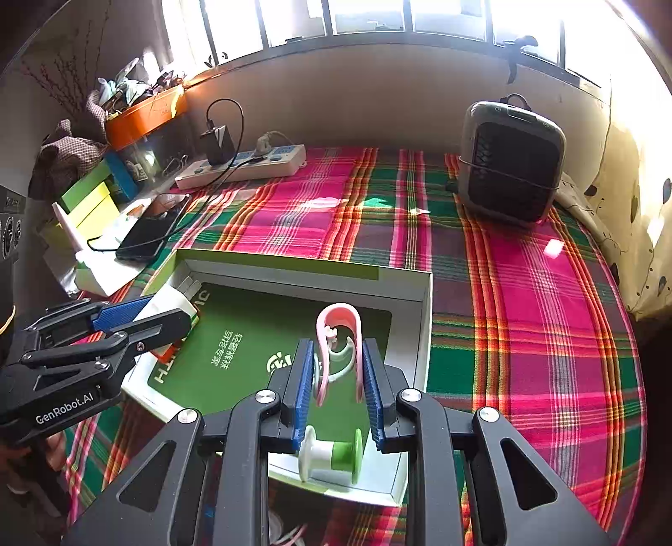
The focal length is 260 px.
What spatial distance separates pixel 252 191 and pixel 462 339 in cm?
32.3

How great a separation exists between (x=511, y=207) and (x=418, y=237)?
116 millimetres

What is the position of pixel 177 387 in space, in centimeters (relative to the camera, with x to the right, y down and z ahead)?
(-12.6, 8.5, 16.7)

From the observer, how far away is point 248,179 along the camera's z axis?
15.03 inches

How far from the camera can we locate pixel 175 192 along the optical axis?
0.420 meters

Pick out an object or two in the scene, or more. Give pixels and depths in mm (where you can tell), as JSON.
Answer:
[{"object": "pink clip", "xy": [338, 336]}, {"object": "dark heater", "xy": [510, 164], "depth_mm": 194}, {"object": "charger", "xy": [168, 303], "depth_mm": 141}]

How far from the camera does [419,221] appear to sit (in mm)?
259

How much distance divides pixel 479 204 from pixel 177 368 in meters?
0.337

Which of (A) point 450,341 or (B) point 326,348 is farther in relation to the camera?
(A) point 450,341

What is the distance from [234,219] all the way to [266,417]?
0.275m

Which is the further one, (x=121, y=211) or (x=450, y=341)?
(x=121, y=211)

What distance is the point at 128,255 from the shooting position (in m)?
0.261

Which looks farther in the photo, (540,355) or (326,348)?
(540,355)

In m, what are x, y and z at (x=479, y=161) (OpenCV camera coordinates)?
(0.149, -0.123, 0.213)

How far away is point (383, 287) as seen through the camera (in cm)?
18.9

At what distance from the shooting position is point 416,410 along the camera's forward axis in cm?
6.8

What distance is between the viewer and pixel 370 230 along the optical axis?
25.9cm

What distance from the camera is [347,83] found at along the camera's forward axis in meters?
0.358
